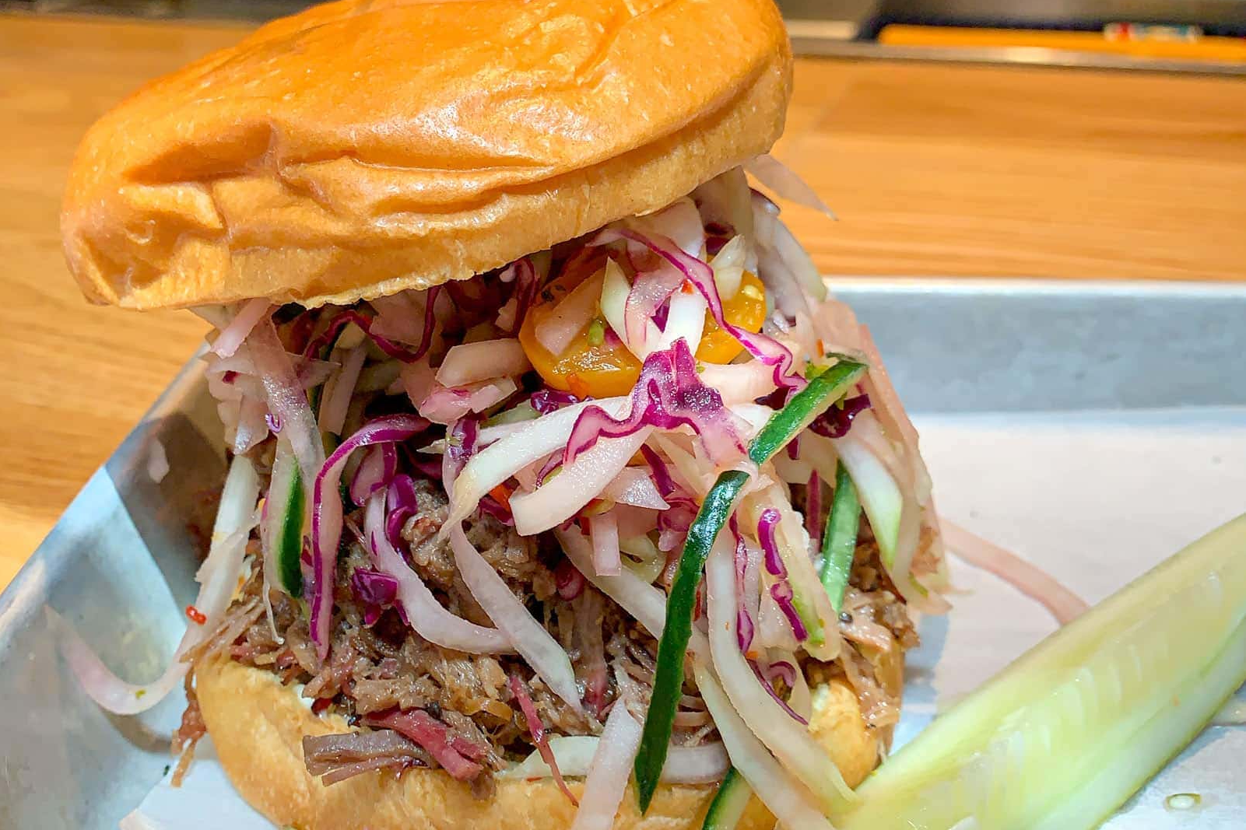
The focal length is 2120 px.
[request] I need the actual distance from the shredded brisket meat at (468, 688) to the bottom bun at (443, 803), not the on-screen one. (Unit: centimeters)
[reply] 1.7 cm
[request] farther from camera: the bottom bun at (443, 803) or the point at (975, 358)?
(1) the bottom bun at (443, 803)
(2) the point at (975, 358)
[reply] (2) the point at (975, 358)
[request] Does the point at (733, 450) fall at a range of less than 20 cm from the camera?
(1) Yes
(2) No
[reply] (2) No
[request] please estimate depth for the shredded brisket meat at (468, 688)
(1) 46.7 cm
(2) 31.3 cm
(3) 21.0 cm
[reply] (2) 31.3 cm
